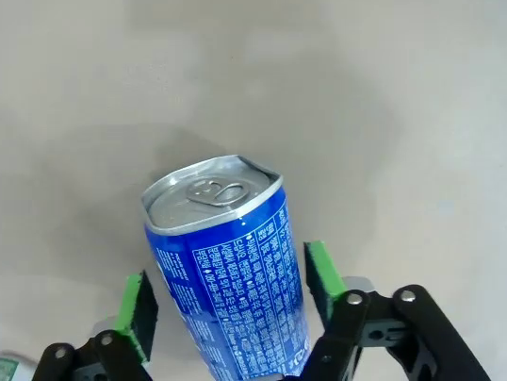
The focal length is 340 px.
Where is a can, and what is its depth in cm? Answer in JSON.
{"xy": [220, 234], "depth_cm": 10.9}
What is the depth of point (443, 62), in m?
0.139
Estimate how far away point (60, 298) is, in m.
0.170
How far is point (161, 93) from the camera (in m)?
0.136
